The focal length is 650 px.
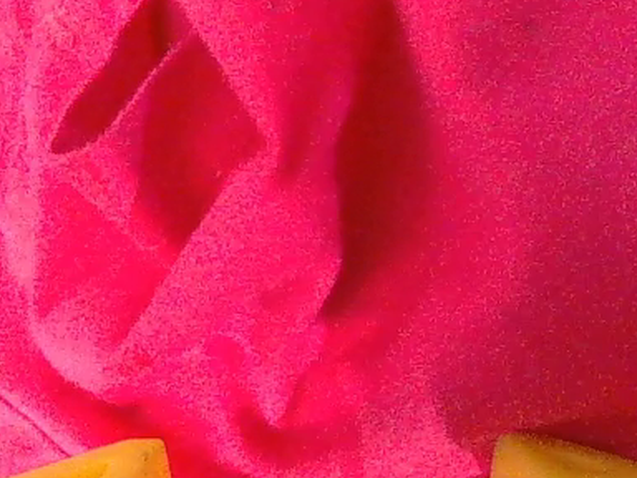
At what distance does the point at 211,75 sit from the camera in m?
0.117

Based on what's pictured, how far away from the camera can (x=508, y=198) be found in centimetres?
9.1

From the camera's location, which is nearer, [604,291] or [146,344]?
[604,291]

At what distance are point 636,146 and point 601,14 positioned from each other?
1.8cm

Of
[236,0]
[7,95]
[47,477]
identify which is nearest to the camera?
[47,477]

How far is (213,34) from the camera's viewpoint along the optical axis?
104 millimetres

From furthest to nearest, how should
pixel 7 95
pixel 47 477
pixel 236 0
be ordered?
pixel 7 95 > pixel 236 0 > pixel 47 477

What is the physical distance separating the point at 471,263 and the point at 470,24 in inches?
1.35

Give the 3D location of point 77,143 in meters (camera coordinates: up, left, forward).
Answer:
(0.019, 0.047, 0.126)

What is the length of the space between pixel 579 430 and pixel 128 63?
0.100 meters

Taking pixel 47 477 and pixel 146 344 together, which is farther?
pixel 146 344

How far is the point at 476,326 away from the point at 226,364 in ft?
0.151

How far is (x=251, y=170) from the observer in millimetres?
107

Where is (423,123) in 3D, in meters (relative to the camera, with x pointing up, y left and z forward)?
(0.018, -0.016, 0.098)

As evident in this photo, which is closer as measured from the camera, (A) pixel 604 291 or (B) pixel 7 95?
(A) pixel 604 291

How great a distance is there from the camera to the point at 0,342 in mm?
149

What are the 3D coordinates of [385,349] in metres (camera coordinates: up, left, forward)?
(-0.018, -0.011, 0.105)

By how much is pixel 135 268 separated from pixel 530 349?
7.5cm

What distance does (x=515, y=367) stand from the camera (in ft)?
0.303

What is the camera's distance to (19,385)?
14.3cm

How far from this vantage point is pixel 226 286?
110 mm

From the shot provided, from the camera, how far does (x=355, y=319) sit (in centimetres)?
10.9
